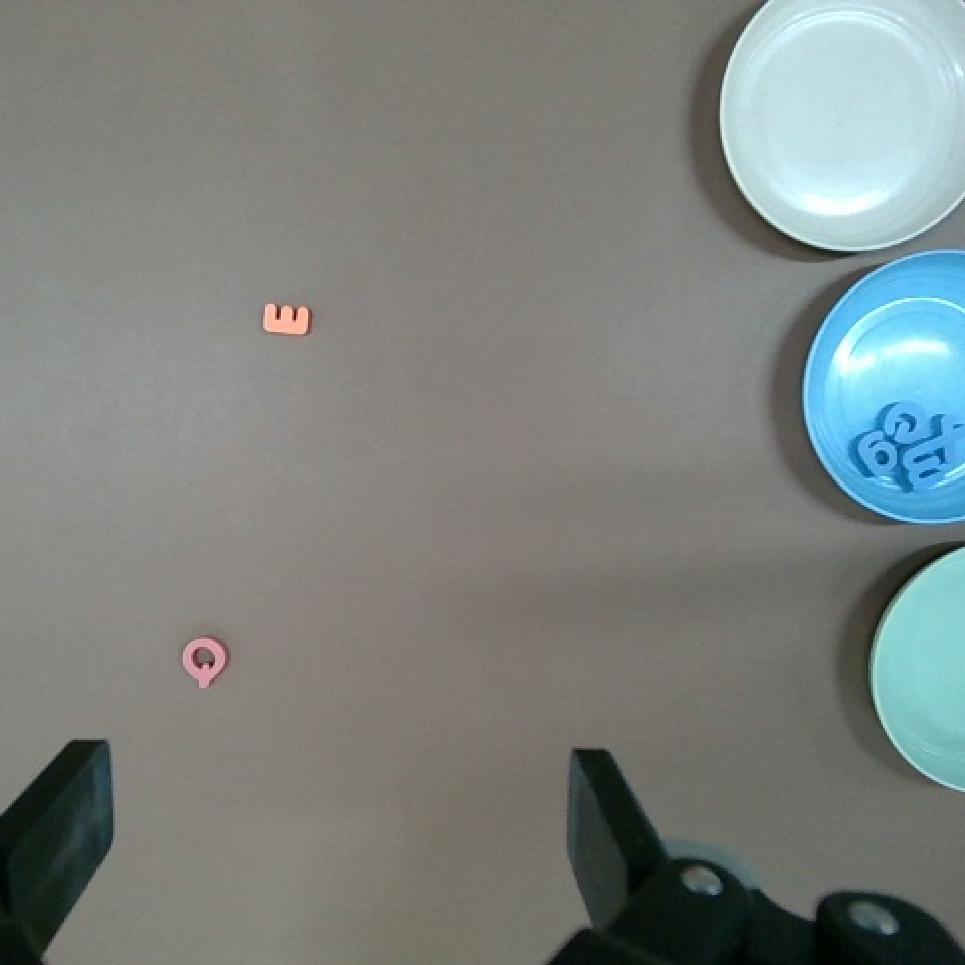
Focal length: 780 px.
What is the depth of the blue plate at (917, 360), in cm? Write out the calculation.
Physical size ~ 19.4 cm
Opposite edges: (915, 256), (915, 521)
Size in pixels = 521 - 256 = 265 px
Depth = focal length * physical size / size in pixels = 780 * 19.4 / 265 = 57.1 cm
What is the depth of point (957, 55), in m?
0.554
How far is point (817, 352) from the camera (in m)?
0.569
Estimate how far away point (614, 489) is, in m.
0.595
